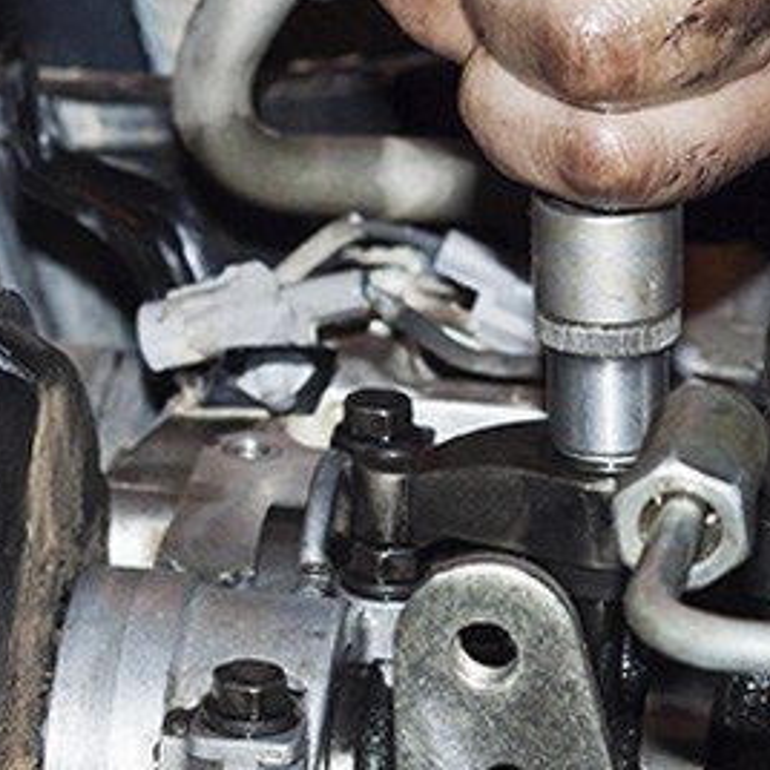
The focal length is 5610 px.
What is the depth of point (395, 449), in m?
0.84
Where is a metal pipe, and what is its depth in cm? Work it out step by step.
Location: (283, 153)
Edges: (185, 35), (438, 222)
Span in pixels = √((438 − 185)² + (222 − 35)²) = 315 px
Physical span ≈ 5.5 cm
Depth = focal length × physical span ÷ span in pixels = 5610 × 5.5 ÷ 315 = 98.0 cm
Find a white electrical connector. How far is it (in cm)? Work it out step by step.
Location: (245, 314)
Edges: (139, 334), (366, 288)
Span in pixels = √((366 − 139)² + (334 − 288)²) = 232 px
Physical span ≈ 3.8 cm
Depth = focal length × physical span ÷ span in pixels = 5610 × 3.8 ÷ 232 = 91.9 cm
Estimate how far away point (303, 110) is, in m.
1.02
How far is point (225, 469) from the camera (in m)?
0.88
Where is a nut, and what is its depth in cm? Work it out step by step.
Location: (702, 472)
Edges: (688, 584), (722, 389)
Span in pixels = √((722 − 688)² + (584 − 389)²) = 198 px
Physical span ≈ 2.8 cm
Depth = focal length × physical span ÷ span in pixels = 5610 × 2.8 ÷ 198 = 79.3 cm
